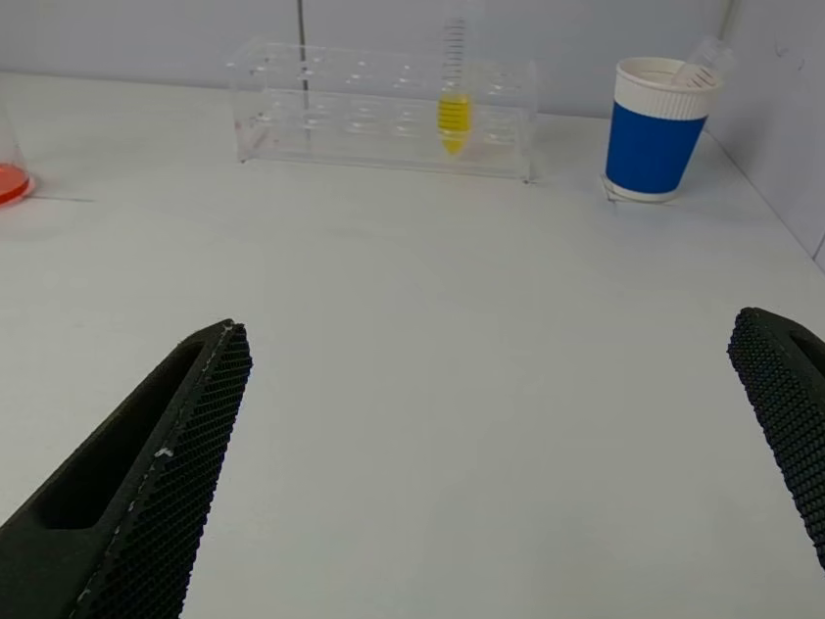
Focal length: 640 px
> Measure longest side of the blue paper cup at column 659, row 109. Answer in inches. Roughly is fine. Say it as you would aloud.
four inches
